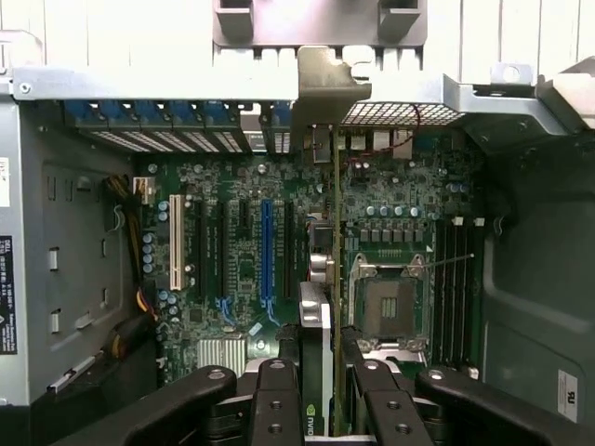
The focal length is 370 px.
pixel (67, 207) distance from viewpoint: 232 mm
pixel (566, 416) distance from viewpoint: 247 mm
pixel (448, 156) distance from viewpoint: 345 mm
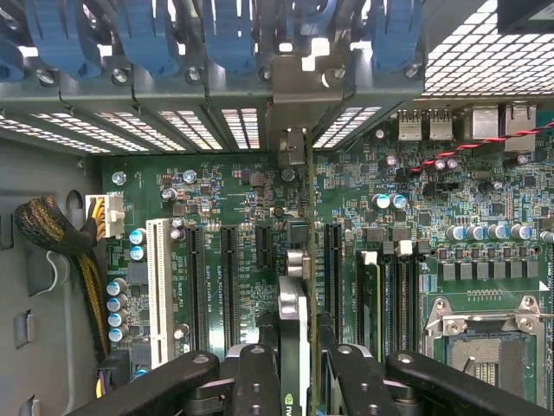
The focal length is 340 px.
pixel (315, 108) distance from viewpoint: 103 mm
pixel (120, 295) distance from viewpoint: 201 mm
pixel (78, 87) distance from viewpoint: 93 mm
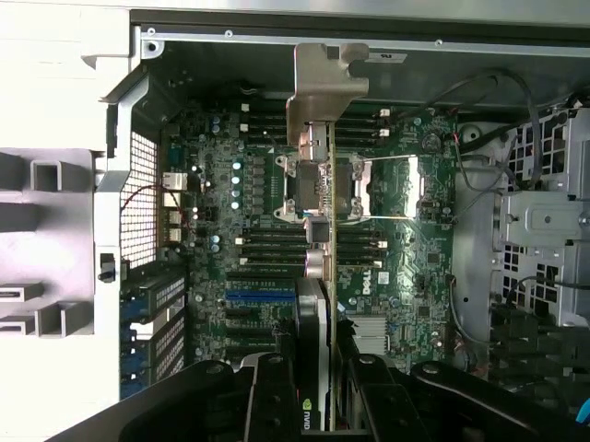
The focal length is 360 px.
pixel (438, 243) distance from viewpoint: 392 mm
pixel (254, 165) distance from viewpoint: 381 mm
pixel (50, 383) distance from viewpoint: 407 mm
